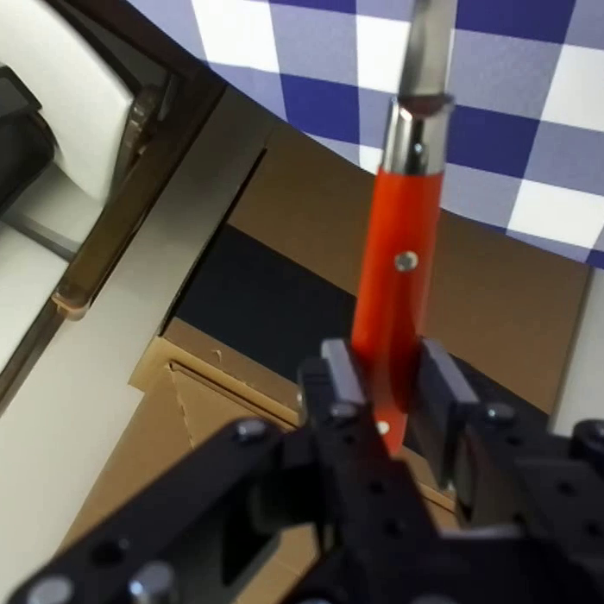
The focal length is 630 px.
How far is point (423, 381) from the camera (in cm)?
15.0
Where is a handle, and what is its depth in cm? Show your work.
Pixel: (396, 273)
Endpoints: (357, 304), (423, 314)
Apparent size = √((423 - 357)² + (314 - 304)²) = 67 px
Physical size ≈ 1.6 cm
Distance from the camera = focal length · physical size / apparent size = 630 · 1.6 / 67 = 15.0 cm
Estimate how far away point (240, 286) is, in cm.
81.7
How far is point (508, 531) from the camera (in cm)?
10.0
